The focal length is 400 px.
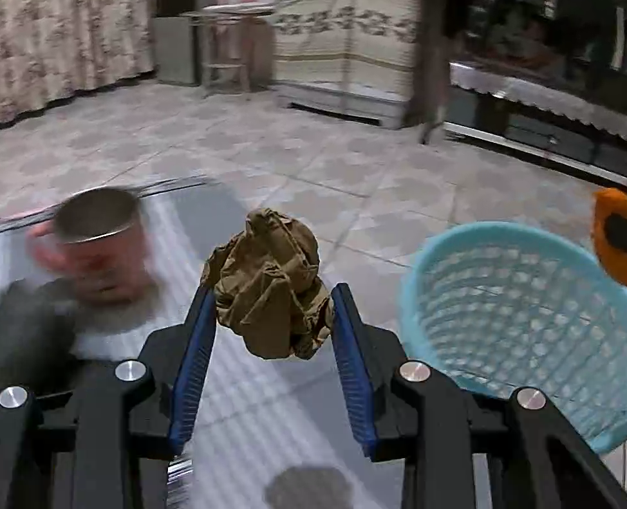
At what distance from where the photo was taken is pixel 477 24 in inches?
55.57

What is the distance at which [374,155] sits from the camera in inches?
66.54

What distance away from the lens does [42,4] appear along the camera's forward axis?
1.606 m

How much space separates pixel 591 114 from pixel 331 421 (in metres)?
2.023

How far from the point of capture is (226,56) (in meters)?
2.339

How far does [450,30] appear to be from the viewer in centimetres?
172.9

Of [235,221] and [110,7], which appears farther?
[110,7]

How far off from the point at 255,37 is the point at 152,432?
261.2 cm

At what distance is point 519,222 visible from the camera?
1.338 meters

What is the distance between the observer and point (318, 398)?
0.235 meters

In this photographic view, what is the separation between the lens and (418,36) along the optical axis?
1695 mm

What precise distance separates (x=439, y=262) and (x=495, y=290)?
11.3 centimetres

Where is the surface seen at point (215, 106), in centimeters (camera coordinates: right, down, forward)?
(-55.2, -83.7, 210.4)

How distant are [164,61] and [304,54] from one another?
119.5 cm

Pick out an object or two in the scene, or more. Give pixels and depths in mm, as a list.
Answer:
- pink mug [97, 240]: 230 mm
- light-blue plastic basket [528, 324]: 404 mm
- crumpled brown paper ball [269, 282]: 113 mm
- grey striped tablecloth [258, 408]: 225 mm

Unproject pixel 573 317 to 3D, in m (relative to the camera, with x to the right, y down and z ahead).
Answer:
(0.279, 0.077, 0.359)

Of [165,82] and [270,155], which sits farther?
[165,82]

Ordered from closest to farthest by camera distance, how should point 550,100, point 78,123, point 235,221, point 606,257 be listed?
point 606,257 < point 235,221 < point 550,100 < point 78,123
